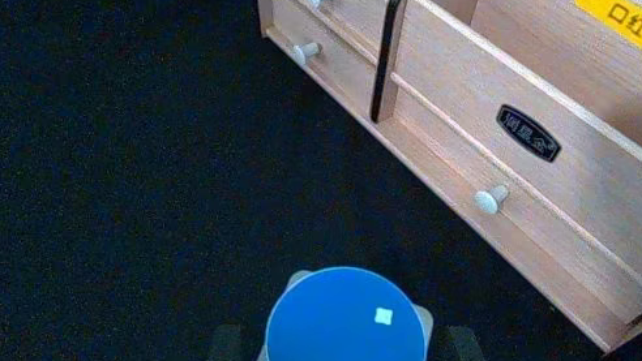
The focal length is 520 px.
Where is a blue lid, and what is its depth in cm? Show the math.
Location: (345, 340)
Edges: (266, 346), (424, 346)
Apparent span = 424 - 266 = 158 px
Real span ~ 5.2 cm
Depth = focal length * real span / apparent span = 520 * 5.2 / 158 = 17.1 cm
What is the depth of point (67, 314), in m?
0.230
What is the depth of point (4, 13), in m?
0.355
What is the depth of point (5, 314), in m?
0.229
